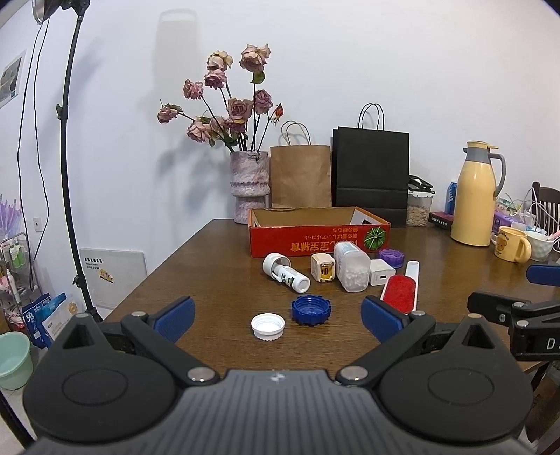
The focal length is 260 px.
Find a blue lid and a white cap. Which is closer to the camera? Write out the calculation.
Blue lid: pixel (312, 310), depth ≈ 34.8 cm
White cap: pixel (267, 326), depth ≈ 30.5 cm
Comparison: 30.5 < 34.8
Closer: white cap
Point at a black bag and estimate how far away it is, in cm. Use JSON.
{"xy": [370, 160], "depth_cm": 79.1}
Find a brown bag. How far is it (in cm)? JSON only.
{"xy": [300, 169], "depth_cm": 85.5}
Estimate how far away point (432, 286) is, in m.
0.415
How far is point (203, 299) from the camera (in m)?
0.395
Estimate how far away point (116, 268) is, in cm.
105.4
